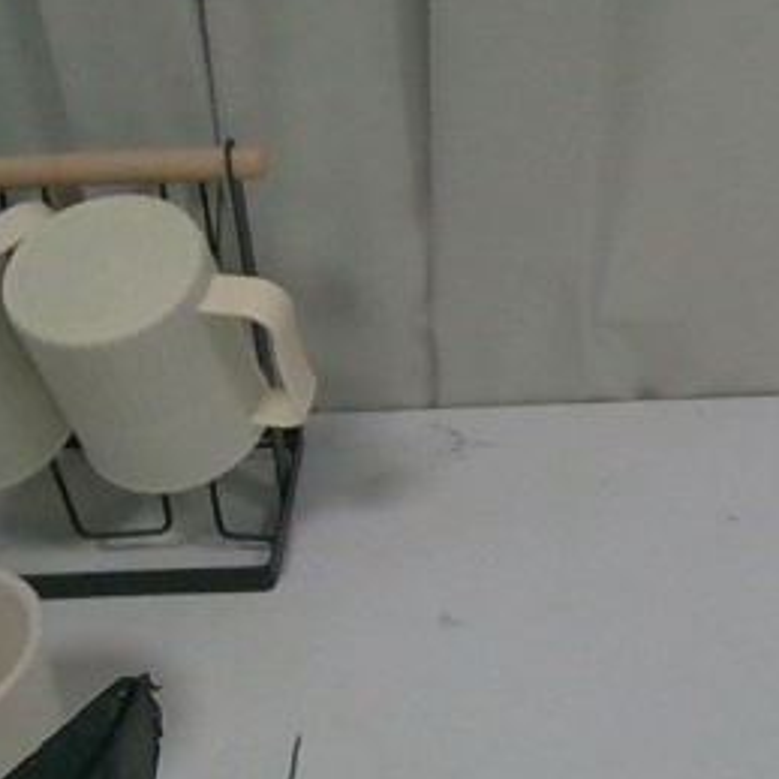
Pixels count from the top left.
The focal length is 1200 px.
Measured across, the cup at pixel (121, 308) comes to 9 cm.
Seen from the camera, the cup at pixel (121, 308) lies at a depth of 43 cm.
